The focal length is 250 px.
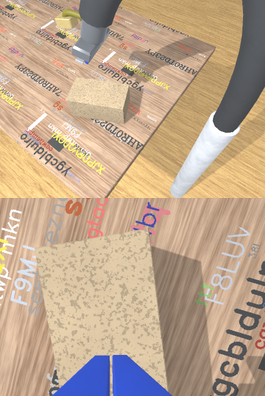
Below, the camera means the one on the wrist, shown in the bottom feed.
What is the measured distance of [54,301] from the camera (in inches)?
7.76

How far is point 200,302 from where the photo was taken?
283 mm

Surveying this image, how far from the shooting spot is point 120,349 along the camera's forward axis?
0.656 ft

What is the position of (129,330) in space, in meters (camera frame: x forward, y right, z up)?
(0.199, -0.002, -0.027)

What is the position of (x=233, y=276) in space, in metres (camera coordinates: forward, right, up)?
(0.281, 0.105, 0.020)

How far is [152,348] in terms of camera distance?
20.0cm

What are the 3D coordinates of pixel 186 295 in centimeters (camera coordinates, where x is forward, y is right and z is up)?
(28.3, 5.7, 0.1)

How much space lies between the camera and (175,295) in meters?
0.28

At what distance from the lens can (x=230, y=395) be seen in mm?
291

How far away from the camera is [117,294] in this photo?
0.20 m

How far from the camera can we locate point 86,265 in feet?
0.64

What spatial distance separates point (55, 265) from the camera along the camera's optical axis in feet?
0.64
